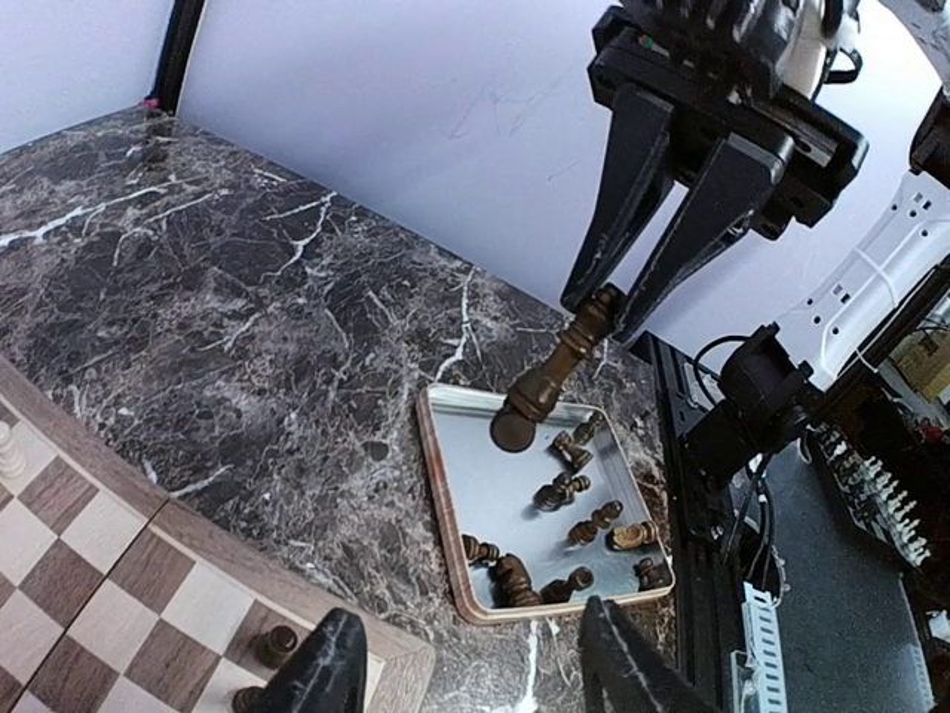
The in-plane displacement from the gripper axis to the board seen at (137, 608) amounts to 134mm to the left and 70mm down.
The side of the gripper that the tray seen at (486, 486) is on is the right.
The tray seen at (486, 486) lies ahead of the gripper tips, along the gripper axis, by 205mm.
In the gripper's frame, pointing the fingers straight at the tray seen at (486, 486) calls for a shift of 12mm to the right and 124mm down.
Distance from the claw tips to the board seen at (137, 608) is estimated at 157mm.
